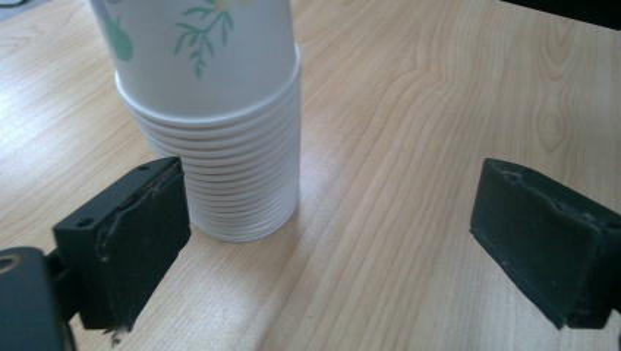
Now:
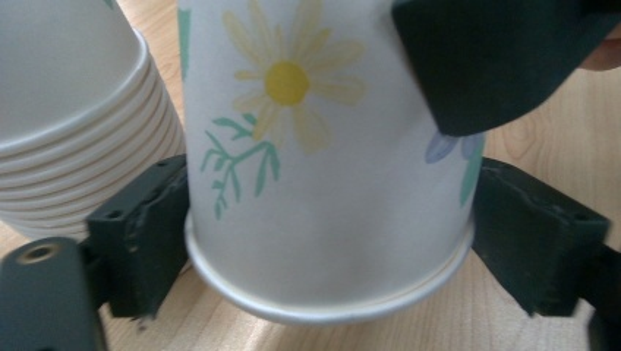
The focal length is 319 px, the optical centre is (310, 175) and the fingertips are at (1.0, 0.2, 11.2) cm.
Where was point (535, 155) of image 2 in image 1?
[565, 148]
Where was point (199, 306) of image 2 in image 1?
[290, 264]
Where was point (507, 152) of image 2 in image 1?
[541, 145]
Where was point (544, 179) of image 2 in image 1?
[573, 175]
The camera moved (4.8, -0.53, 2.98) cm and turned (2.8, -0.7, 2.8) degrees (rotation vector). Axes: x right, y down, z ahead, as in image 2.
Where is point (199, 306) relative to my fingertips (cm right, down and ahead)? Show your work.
Same point in image 1: (290, 264)
Lens distortion: small
Corrected for the turn = (290, 264) rotated by (-2.8, 0.7, -2.8) degrees = (298, 282)
Shift in x = 298 - 199 = 99 px
Pixels from centre = 298 - 310 = -12 px
Depth = (focal length * move right - pixels from centre * move ahead) / shift = (319 * 4.8 - (-12) * 2.98) / 99 = (1531.2 - (-35.76)) / 99 = 1566.96 / 99 = 15.8 cm
Right of the camera = (x - centre x) * depth / focal length = (199 - 310) * 15.8 / 319 = -5.5 cm
Down from the camera = (y - centre y) * depth / focal length = (306 - 175) * 15.8 / 319 = 6.5 cm
From the fingertips = (right, down, depth) - fingertips = (-5.5, 6.5, 15.8) - (1.0, 0.2, 11.2) = (-6.5, 6.3, 4.6) cm
Is that point where the fingertips would close? no
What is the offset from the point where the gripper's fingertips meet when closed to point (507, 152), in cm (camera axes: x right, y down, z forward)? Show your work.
Same point in image 1: (541, 145)
Lens distortion: small
Corrected for the turn = (541, 145) rotated by (-2.8, 0.7, -2.8) degrees = (545, 149)
Shift in x = 545 - 507 = 38 px
Pixels from centre = 545 - 310 = 235 px
Depth = (focal length * move right - pixels from centre * move ahead) / shift = (319 * 4.8 - 235 * 2.98) / 38 = (1531.2 - 700.3) / 38 = 830.9 / 38 = 21.9 cm
Right of the camera = (x - centre x) * depth / focal length = (507 - 310) * 21.9 / 319 = 13.5 cm
Down from the camera = (y - centre y) * depth / focal length = (152 - 175) * 21.9 / 319 = -1.6 cm
From the fingertips = (right, down, depth) - fingertips = (13.5, -1.6, 21.9) - (1.0, 0.2, 11.2) = (12.5, -1.8, 10.7) cm
Is that point where the fingertips would close? no
